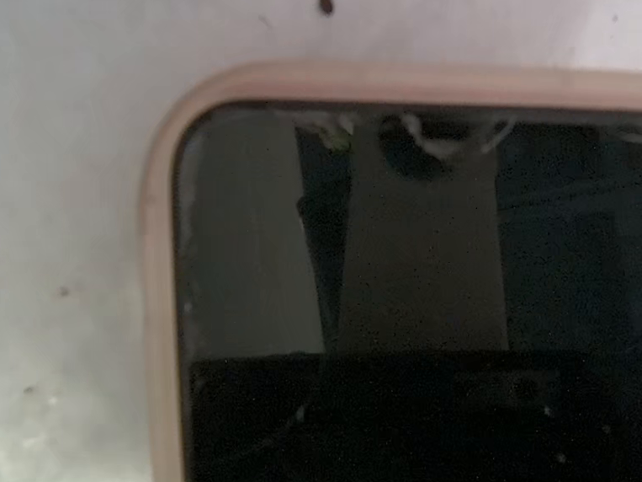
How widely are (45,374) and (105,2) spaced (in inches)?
2.16

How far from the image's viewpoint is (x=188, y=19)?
0.284ft

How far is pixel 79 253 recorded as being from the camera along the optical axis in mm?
96

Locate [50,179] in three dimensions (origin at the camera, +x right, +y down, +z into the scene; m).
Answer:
(-0.037, -0.008, 0.091)

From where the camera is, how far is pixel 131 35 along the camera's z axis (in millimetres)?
86

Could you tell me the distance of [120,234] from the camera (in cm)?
9.6

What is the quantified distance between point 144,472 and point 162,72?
6.6 cm

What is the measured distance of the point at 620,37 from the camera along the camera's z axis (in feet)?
0.318

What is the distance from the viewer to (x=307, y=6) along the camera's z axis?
3.45 inches

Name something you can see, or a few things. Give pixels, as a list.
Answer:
- pink-cased phone (442,406)

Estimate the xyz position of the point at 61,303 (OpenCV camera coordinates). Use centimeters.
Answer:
(-3.9, 0.9, 9.8)

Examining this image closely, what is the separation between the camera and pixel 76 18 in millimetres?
85

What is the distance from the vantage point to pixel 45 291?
0.097 m
